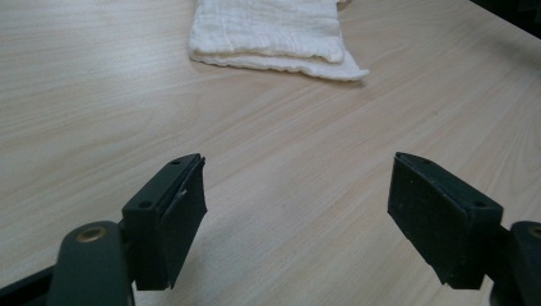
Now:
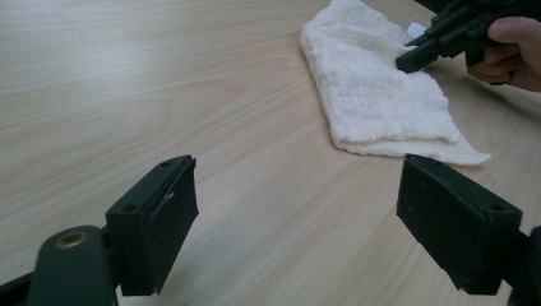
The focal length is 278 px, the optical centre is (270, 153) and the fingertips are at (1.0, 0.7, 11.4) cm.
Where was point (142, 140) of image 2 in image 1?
[173, 134]
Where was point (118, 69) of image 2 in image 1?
[150, 64]
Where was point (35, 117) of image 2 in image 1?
[74, 110]
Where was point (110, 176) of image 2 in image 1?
[142, 169]
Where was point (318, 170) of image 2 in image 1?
[348, 168]
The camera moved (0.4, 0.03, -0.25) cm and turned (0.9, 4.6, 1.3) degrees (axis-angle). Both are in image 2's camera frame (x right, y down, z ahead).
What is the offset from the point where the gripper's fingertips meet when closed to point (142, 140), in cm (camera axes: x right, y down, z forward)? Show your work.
Match in image 1: (173, 134)
Lens distortion: small
Corrected for the turn = (173, 134) rotated by (-0.9, -4.6, -1.3) degrees = (147, 140)
Disparity in x = 147 − 142 = 5 px, too small to triangulate
Depth ≈ 15.8 cm
Right of the camera = (x − centre x) × depth ÷ focal length = (142 − 270) × 15.8 ÷ 278 = -7.3 cm
Down from the camera = (y − centre y) × depth ÷ focal length = (140 − 153) × 15.8 ÷ 278 = -0.7 cm
From the fingertips = (right, down, depth) − fingertips = (-7.3, -0.7, 15.8) − (1.0, 0.7, 11.4) = (-8.3, -1.4, 4.4) cm
Between the fingers? no
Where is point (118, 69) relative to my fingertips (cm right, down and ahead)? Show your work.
Match in image 1: (150, 64)
Lens distortion: small
Corrected for the turn = (150, 64) rotated by (-0.9, -4.6, -1.3) degrees = (121, 68)
Disparity in x = 121 − 118 = 3 px, too small to triangulate
Depth ≈ 18.8 cm
Right of the camera = (x − centre x) × depth ÷ focal length = (118 − 270) × 18.8 ÷ 278 = -10.3 cm
Down from the camera = (y − centre y) × depth ÷ focal length = (69 − 153) × 18.8 ÷ 278 = -5.7 cm
From the fingertips = (right, down, depth) − fingertips = (-10.3, -5.7, 18.8) − (1.0, 0.7, 11.4) = (-11.3, -6.4, 7.4) cm
Between the fingers? no
